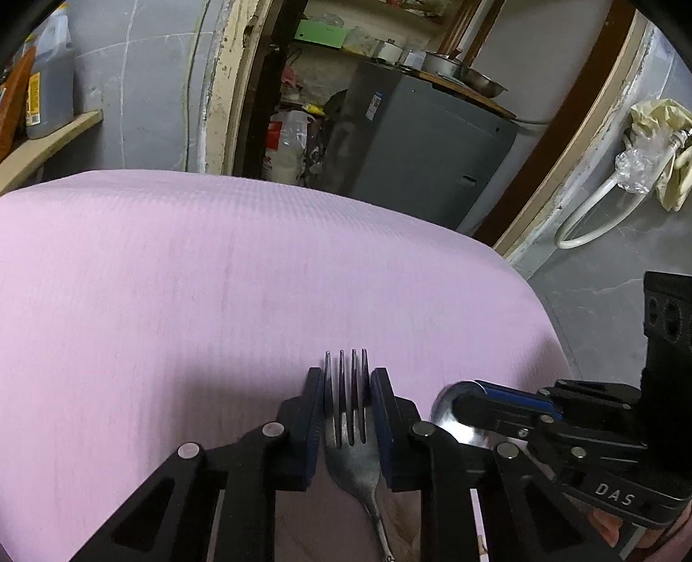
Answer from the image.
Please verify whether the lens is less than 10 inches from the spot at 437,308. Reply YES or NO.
YES
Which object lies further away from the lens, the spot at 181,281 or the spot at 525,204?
The spot at 525,204
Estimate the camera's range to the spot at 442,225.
~42.0 inches
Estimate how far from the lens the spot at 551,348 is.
~7.6 inches
